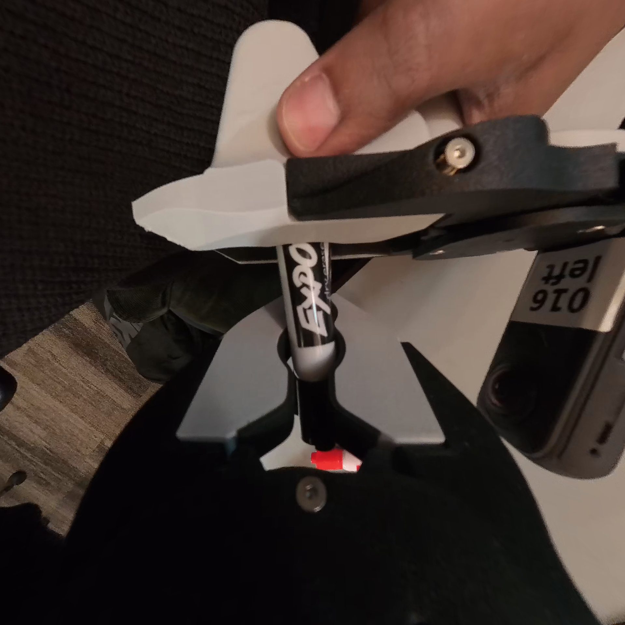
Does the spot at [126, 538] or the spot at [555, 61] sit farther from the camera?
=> the spot at [555, 61]
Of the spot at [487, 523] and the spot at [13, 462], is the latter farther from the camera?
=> yes
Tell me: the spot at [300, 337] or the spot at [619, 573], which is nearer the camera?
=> the spot at [300, 337]
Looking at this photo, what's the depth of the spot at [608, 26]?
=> 6.7 cm
